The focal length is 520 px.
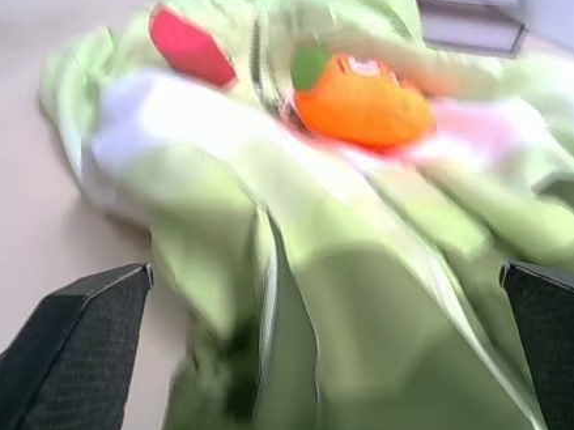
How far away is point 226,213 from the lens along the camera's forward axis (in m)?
0.173

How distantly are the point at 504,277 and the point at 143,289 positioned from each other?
74mm

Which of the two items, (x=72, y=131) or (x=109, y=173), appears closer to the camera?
(x=109, y=173)

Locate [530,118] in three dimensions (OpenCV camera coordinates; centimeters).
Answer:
(13.6, -5.4, 28.9)

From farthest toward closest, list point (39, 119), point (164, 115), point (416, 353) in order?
point (39, 119)
point (164, 115)
point (416, 353)

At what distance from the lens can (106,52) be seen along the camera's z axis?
1.121ft

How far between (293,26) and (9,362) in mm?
310

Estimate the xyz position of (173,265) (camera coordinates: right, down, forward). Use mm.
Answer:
(-41, 18, 183)

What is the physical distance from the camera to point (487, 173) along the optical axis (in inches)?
10.87

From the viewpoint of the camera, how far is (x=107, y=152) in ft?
0.640

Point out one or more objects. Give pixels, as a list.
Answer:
- jacket (395,353)

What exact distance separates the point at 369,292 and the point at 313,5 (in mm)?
225

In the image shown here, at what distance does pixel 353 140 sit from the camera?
0.299 m

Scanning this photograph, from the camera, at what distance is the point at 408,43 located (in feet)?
1.057

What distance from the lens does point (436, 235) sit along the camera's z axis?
24.1cm

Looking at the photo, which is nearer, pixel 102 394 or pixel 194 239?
pixel 102 394

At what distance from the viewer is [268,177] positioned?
21.0 cm

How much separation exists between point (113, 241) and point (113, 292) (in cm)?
15.1
